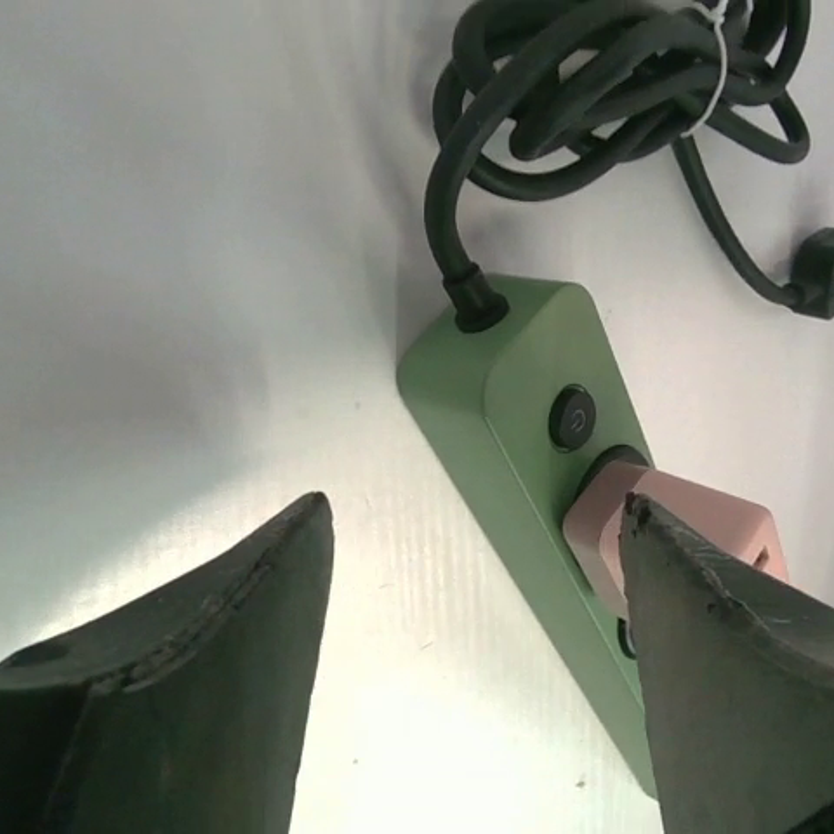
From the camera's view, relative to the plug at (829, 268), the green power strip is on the left.
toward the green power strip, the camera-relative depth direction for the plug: closer
